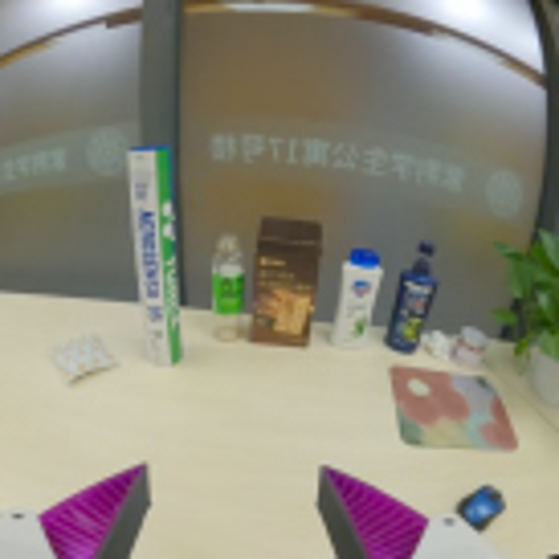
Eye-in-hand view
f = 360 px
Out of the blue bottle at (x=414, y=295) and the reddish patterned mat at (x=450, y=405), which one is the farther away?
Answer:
The blue bottle
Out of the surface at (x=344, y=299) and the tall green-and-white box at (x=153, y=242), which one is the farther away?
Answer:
The surface at (x=344, y=299)
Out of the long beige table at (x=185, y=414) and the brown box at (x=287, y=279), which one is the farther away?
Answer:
The brown box
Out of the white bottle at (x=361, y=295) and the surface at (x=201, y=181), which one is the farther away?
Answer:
The surface at (x=201, y=181)
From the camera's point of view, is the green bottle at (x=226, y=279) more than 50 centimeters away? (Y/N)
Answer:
Y
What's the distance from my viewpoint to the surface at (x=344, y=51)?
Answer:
About 25.9 inches
